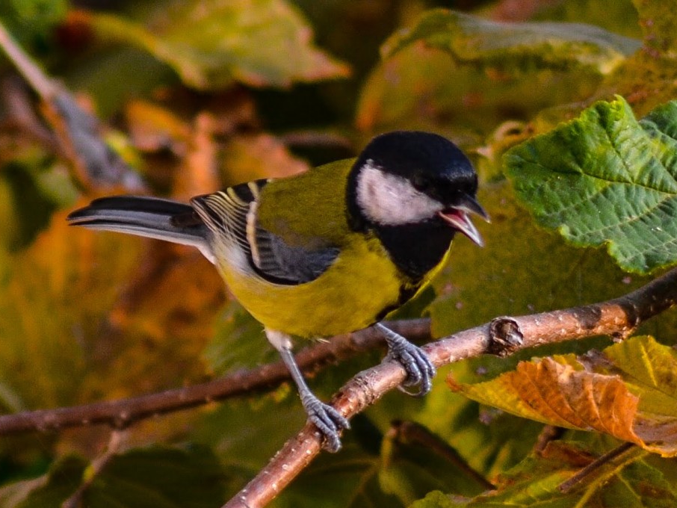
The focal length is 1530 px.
[request] The great tit at (325, 243) and the green leaf at (515, 42): distance?
[reply] 9.1 centimeters
[request] how far away is the great tit from the camera in this shot
[reply] 49.2 centimeters
[request] How far away does the green leaf at (515, 42) sit from the point where this was shot?
[reply] 45.3 centimeters
